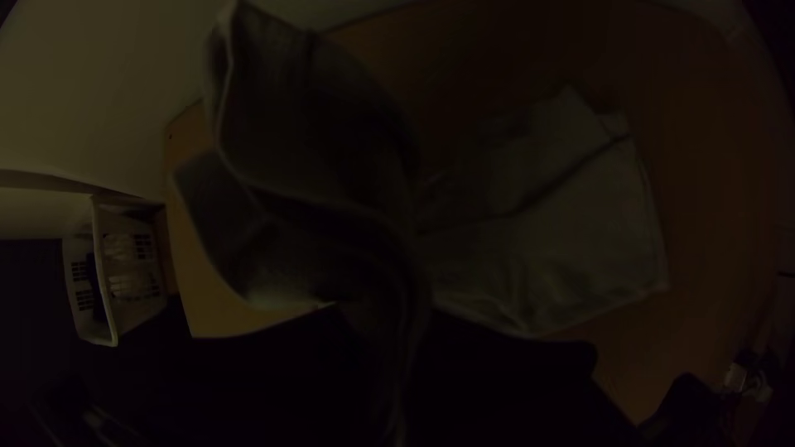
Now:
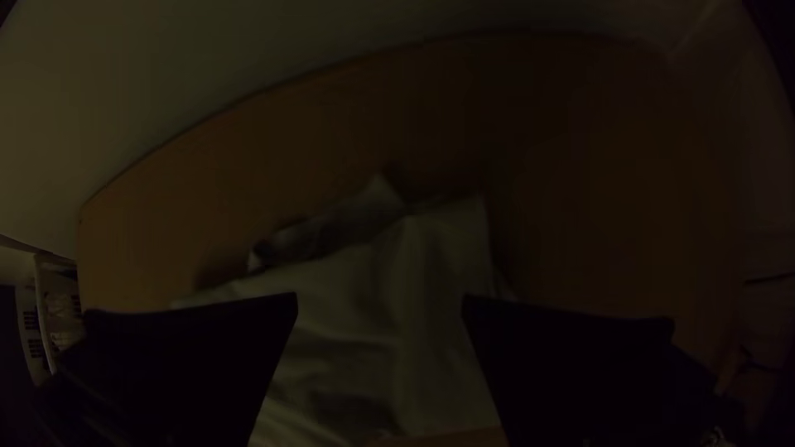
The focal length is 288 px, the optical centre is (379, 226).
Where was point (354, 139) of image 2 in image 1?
[535, 55]
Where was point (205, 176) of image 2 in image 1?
[379, 69]
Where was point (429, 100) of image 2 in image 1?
[583, 38]
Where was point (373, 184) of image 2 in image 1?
[560, 93]
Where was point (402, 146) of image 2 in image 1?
[573, 69]
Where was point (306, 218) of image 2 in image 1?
[506, 113]
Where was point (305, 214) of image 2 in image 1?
[505, 110]
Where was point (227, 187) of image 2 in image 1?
[411, 80]
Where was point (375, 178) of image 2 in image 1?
[561, 88]
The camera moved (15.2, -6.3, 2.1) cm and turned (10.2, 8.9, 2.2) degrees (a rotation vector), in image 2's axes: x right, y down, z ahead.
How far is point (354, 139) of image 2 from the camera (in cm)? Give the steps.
In image 1: (535, 55)
Lens distortion: too large to triangulate
Depth by eye ≈ 28.0 cm
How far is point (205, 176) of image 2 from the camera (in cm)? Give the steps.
In image 1: (379, 69)
Lens distortion: too large to triangulate
Depth by eye ≈ 29.0 cm
